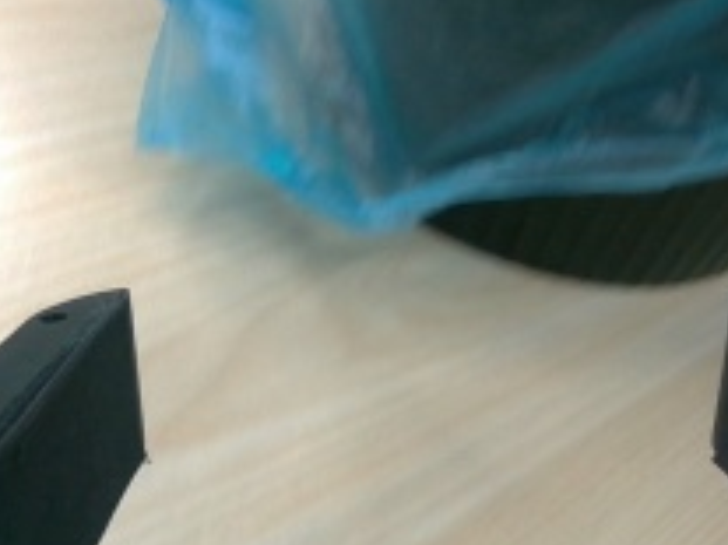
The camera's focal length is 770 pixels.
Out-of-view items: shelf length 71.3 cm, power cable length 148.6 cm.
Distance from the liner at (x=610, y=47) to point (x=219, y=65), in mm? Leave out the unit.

111

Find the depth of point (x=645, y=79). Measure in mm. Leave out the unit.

176

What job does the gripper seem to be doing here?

Possibly handling a plastic bag or liner

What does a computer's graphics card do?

It processes and produces the images shown on the screen.

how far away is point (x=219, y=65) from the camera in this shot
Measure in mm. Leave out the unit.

223

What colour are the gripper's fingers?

Black

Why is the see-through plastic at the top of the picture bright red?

The see-through plastic is actually blue, not red.

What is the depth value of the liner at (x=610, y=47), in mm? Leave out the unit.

173

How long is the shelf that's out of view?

The shelf is 71.3 cm long.

